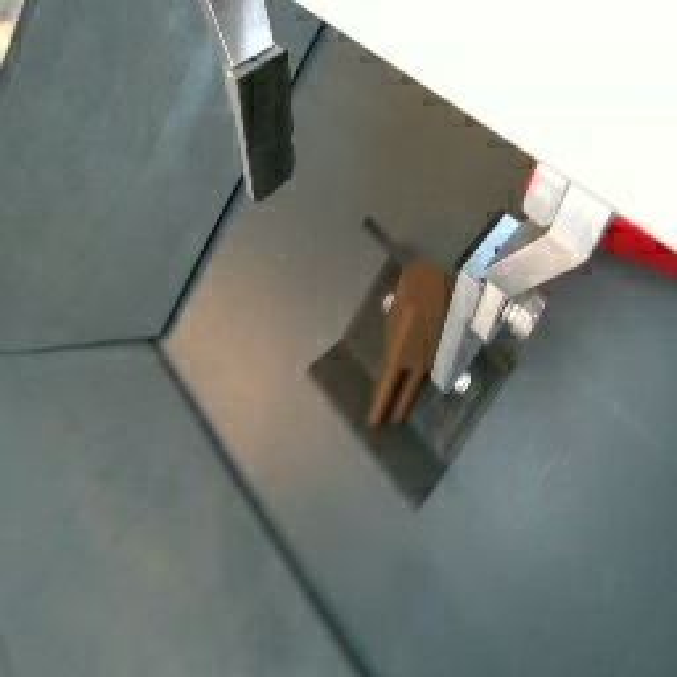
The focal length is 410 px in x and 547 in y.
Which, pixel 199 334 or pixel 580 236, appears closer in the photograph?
pixel 580 236

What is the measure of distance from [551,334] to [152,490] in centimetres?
35.7

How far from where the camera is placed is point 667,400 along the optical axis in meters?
0.27

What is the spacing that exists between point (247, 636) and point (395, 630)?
122 millimetres

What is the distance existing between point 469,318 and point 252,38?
9.5 centimetres

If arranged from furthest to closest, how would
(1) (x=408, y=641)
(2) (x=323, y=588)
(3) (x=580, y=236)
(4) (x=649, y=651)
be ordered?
(2) (x=323, y=588) > (1) (x=408, y=641) > (4) (x=649, y=651) > (3) (x=580, y=236)

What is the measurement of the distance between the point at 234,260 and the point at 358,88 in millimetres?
174

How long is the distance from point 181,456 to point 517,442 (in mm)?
303

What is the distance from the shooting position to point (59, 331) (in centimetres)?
43.6

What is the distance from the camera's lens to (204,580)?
354 mm

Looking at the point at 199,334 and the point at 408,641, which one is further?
the point at 199,334

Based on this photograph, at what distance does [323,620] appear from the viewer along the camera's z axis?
35.3cm

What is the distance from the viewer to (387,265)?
350mm

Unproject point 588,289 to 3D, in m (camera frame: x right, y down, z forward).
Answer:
(0.184, -0.026, 0.293)

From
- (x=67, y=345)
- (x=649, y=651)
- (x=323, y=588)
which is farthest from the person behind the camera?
(x=67, y=345)

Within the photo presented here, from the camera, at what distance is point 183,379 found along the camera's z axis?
17.48 inches

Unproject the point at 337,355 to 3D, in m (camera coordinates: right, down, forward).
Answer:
(0.006, 0.011, 0.353)

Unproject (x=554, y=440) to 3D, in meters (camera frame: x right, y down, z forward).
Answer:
(0.162, 0.055, 0.296)

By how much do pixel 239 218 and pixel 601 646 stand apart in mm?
402

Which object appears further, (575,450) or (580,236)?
(575,450)

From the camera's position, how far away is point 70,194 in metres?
0.40

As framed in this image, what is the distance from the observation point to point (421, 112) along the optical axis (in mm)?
352

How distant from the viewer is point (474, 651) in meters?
0.31
